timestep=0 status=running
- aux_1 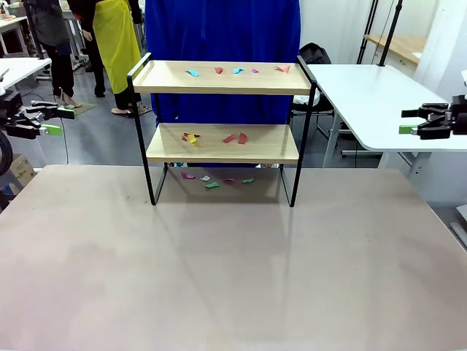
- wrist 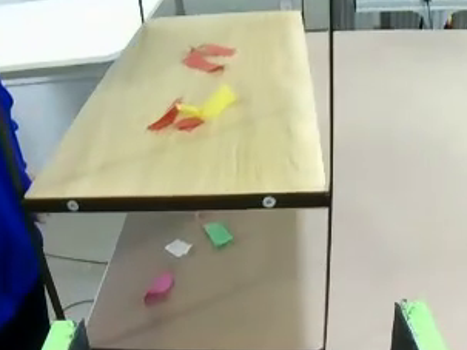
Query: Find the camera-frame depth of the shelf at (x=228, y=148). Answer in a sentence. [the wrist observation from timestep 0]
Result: Along the camera's viewing axis, the shelf at (x=228, y=148) is 15.2 inches out.
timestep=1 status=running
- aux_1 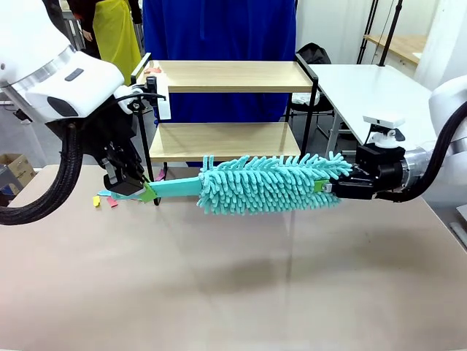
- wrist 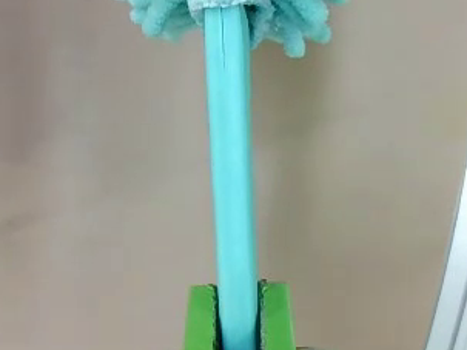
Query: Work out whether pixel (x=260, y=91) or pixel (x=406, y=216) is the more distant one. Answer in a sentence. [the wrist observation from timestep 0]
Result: Comparing pixel (x=260, y=91) with pixel (x=406, y=216), the object at greater depth is pixel (x=406, y=216).
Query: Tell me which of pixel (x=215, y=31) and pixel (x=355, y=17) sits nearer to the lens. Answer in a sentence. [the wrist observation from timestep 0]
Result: Between pixel (x=215, y=31) and pixel (x=355, y=17), the one closer to the camera is pixel (x=215, y=31).
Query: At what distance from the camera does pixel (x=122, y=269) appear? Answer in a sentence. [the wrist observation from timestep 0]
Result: The estimated depth of pixel (x=122, y=269) from the camera is 20.9 inches.
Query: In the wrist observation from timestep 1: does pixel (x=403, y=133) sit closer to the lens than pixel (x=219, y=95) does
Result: no
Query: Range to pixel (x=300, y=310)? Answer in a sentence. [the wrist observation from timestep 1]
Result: The camera depth at pixel (x=300, y=310) is 16.0 inches.
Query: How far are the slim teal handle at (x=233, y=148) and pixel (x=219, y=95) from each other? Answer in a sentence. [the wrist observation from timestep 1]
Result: The direct distance between the slim teal handle at (x=233, y=148) and pixel (x=219, y=95) works out to 0.5 inches.
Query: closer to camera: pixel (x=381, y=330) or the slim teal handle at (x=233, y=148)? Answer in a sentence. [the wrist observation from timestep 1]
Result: Comparing how far pixel (x=381, y=330) and the slim teal handle at (x=233, y=148) are from the camera, the nearer is the slim teal handle at (x=233, y=148).
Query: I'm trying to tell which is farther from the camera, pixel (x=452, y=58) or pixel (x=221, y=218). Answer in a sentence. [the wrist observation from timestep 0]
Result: For pixel (x=452, y=58) versus pixel (x=221, y=218), the deeper object is pixel (x=452, y=58).
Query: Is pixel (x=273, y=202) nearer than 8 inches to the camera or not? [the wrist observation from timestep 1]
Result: no
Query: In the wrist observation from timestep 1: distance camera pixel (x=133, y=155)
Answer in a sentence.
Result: Pixel (x=133, y=155) lies at roughly 16.4 inches from the camera.
